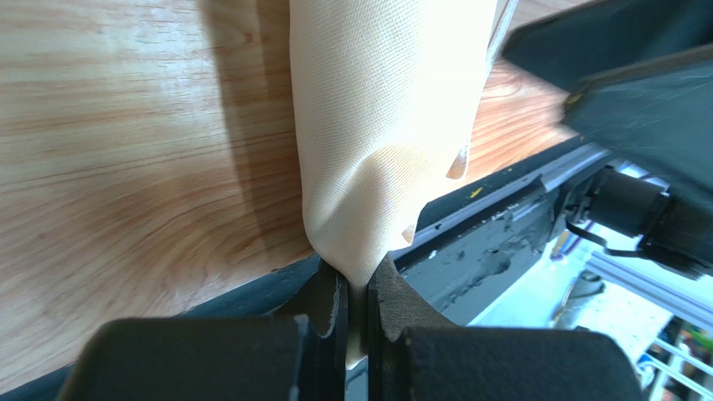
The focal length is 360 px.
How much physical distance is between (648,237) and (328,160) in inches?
16.09

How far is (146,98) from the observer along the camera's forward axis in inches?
3.21

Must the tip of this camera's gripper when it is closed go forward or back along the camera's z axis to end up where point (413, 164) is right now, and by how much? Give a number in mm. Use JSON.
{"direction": "back", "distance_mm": 43}

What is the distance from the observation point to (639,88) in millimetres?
81

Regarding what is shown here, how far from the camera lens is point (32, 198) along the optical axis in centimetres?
7.5

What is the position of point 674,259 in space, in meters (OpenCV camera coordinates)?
(0.305, 0.054, 0.348)

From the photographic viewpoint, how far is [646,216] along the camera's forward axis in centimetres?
36.7

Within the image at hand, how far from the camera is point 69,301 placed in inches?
3.51

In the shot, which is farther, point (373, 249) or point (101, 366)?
point (373, 249)

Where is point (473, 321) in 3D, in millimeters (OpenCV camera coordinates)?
(103, 107, 331)

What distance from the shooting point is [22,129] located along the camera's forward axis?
0.228 ft

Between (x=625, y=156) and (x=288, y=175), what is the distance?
0.315 feet

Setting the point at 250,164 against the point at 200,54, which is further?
the point at 250,164

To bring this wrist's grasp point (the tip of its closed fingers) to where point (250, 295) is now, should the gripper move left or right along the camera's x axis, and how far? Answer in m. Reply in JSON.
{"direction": "left", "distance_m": 0.045}

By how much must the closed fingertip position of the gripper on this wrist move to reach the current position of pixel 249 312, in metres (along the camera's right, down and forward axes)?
(-0.048, 0.028, 0.007)

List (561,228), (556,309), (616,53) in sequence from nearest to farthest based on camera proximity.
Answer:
(616,53) < (561,228) < (556,309)

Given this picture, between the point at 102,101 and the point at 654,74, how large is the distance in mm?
121

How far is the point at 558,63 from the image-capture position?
0.132 metres

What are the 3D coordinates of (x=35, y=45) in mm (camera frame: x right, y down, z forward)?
(-60, -29, 66)

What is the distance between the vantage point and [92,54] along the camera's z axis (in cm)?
7.2

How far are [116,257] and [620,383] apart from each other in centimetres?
10.6

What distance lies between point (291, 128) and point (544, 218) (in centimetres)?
31.6

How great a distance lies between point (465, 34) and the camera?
99 millimetres

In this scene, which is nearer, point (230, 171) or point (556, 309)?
point (230, 171)

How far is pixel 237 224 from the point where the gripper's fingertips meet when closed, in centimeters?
5.4

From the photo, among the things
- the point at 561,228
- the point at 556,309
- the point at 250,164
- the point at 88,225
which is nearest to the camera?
the point at 88,225
